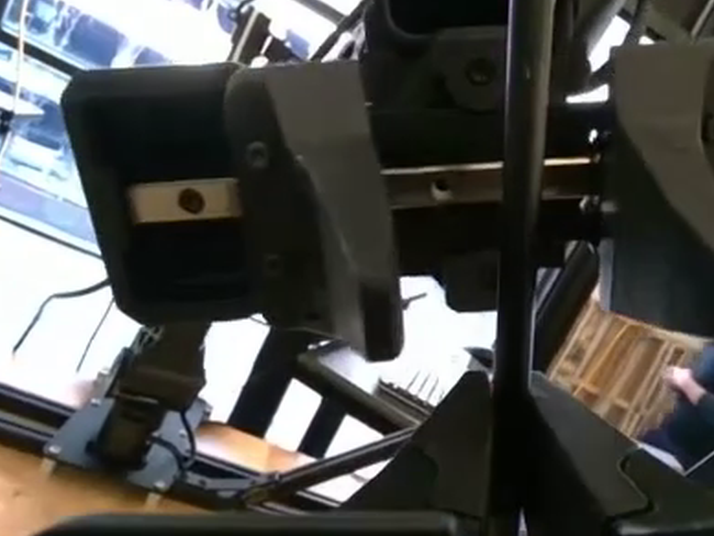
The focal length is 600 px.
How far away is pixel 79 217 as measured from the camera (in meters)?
3.21

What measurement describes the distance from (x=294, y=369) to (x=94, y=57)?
2.81 metres

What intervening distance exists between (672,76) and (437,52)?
5.9 cm

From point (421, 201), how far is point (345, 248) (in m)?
0.07

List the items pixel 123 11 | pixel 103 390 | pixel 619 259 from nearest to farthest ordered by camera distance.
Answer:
pixel 619 259 < pixel 103 390 < pixel 123 11

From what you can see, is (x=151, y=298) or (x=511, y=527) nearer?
(x=511, y=527)

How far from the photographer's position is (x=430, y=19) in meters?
0.16

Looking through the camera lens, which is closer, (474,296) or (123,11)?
(474,296)

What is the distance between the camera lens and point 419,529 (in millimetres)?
34

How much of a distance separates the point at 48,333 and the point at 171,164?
259.0cm

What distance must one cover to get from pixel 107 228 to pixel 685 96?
132 millimetres

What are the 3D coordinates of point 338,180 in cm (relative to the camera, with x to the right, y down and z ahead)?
(-0.3, -1.5, 10.2)

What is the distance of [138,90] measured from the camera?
0.14 m

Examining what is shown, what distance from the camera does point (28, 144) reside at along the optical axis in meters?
3.13

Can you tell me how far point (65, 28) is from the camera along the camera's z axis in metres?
3.21

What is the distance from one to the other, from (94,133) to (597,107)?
0.12 m

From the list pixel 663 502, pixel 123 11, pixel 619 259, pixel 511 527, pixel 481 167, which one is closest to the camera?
pixel 663 502

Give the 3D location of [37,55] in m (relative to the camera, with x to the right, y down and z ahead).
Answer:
(-1.553, -1.044, 3.226)

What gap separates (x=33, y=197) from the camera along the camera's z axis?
3.12 meters

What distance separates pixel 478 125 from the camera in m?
0.15

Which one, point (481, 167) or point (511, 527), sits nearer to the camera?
point (511, 527)

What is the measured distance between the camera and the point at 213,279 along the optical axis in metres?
0.16

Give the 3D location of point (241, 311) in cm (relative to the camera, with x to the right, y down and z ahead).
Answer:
(-2.9, 1.1, 16.1)
